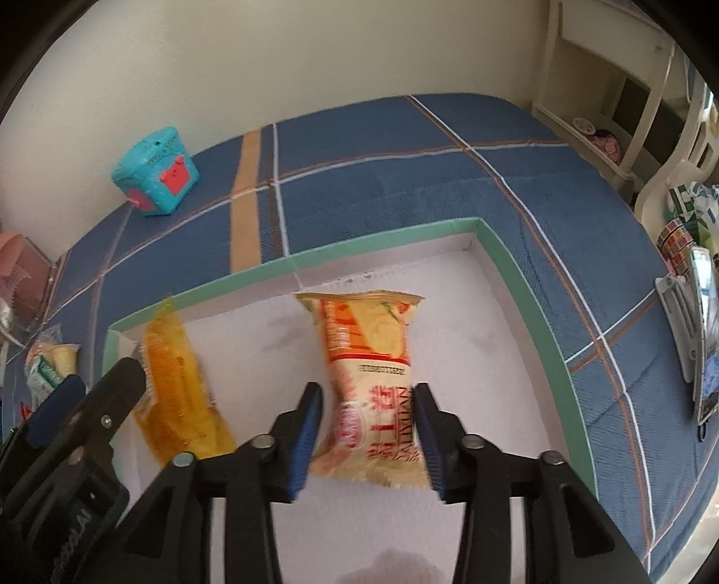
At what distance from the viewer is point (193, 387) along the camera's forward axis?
12.6 centimetres

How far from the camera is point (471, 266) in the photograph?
17.6 centimetres

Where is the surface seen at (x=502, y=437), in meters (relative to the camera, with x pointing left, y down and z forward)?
(-0.078, 0.069, 0.130)

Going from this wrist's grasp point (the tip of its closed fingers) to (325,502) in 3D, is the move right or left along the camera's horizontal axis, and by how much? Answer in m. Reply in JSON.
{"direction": "left", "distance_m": 0.022}

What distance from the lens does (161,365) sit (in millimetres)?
114

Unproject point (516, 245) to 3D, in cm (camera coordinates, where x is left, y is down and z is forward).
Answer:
(-11.6, -5.4, 18.4)

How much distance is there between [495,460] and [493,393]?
3.36 inches

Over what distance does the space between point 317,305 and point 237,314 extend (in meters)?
0.08

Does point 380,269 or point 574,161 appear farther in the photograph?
point 574,161

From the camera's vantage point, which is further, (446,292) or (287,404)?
(446,292)

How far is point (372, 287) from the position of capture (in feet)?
0.58

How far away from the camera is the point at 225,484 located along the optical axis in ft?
0.20

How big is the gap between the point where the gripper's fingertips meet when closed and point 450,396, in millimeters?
50

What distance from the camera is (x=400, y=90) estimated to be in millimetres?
308

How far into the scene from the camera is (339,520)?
0.12 m

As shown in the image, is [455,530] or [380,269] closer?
[455,530]

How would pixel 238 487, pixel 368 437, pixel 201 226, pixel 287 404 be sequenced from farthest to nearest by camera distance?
pixel 201 226 > pixel 287 404 > pixel 368 437 > pixel 238 487

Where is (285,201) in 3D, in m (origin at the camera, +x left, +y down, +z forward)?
(0.068, -0.099, 0.218)

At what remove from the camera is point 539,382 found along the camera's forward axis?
0.13 metres

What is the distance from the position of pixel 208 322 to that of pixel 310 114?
0.32 metres

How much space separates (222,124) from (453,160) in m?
0.31

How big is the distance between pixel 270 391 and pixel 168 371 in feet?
0.20

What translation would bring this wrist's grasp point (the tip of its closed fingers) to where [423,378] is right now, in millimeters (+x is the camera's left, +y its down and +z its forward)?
(-33, -1, 21)

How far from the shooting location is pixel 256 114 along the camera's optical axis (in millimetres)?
286

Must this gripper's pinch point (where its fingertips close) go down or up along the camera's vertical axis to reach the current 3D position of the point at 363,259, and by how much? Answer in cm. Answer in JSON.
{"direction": "up", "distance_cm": 7.2}

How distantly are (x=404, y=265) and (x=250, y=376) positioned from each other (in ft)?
0.40

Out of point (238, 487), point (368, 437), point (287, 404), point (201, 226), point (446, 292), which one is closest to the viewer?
point (238, 487)
